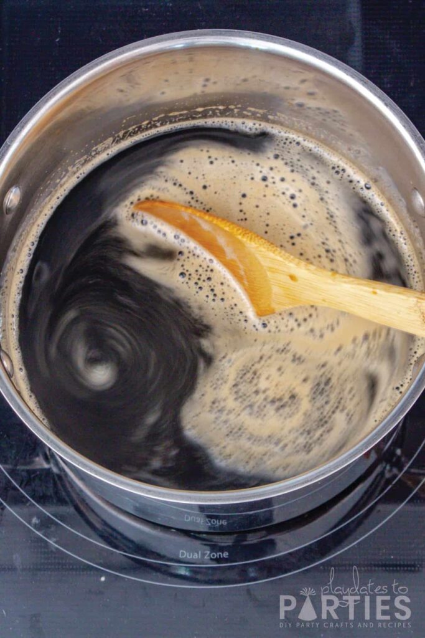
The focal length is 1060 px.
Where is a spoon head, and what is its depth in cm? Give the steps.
Pixel: (221, 247)
Edge pixels: (147, 200), (274, 308)
Span in pixels = sqrt((274 - 147)**2 + (308 - 200)**2) = 167 px
Actual span ~ 6.8 cm
Distance = focal length * actual span / span in pixels = 1060 * 6.8 / 167 = 43.2 cm
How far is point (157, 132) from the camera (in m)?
0.461
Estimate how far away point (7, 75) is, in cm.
44.4
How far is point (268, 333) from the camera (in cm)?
44.8
